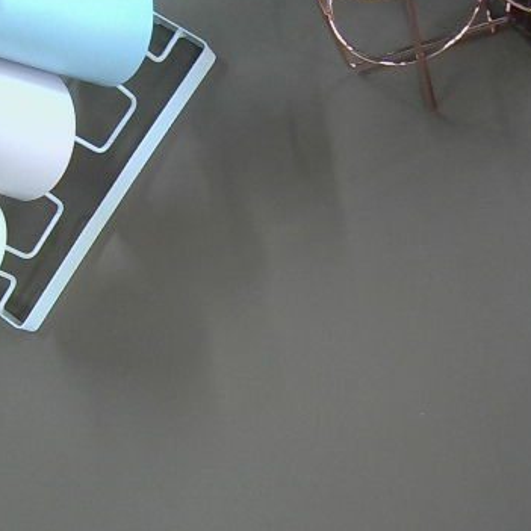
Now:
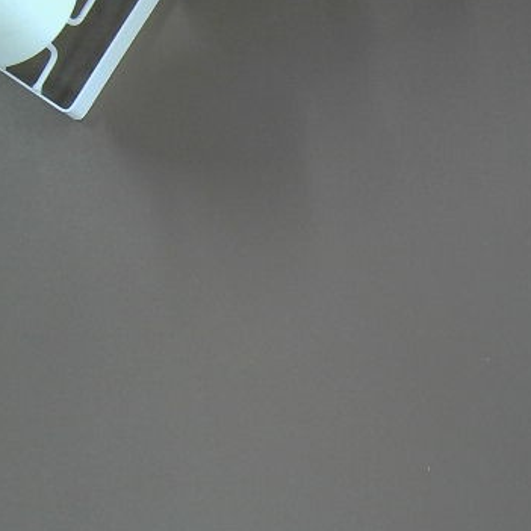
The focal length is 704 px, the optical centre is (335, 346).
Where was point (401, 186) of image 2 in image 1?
[288, 390]
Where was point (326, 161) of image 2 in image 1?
[226, 367]
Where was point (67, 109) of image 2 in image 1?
[21, 325]
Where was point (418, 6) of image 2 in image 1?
[303, 235]
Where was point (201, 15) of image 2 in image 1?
[131, 245]
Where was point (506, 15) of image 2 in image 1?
[376, 241]
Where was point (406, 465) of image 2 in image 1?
out of view
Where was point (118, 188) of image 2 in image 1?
[60, 390]
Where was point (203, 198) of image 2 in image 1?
[126, 399]
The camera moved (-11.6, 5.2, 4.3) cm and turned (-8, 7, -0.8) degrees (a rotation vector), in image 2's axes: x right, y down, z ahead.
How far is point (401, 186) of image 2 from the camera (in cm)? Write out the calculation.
Same point in image 1: (288, 390)
Lens distortion: small
Without the rotation = (288, 390) rotated by (8, -7, 0.8) degrees = (200, 290)
Disparity in x = 200 - 401 = -201 px
Pixels from centre = 200 - 335 = -135 px
Depth = (focal length × move right - pixels from centre × move ahead) / disparity = (704 × (-11.6) - (-135) × 4.3) / (-201) = (-8166.4 - (-580.5)) / (-201) = -7585.9 / (-201) = 37.7 cm
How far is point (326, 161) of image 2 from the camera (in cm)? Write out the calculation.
Same point in image 1: (226, 367)
Lens distortion: small
Without the rotation = (226, 367) rotated by (8, -7, 0.8) degrees = (135, 265)
Disparity in x = 135 - 326 = -191 px
Pixels from centre = 135 - 335 = -200 px
Depth = (focal length × move right - pixels from centre × move ahead) / disparity = (704 × (-11.6) - (-200) × 4.3) / (-191) = (-8166.4 - (-860)) / (-191) = -7306.4 / (-191) = 38.3 cm
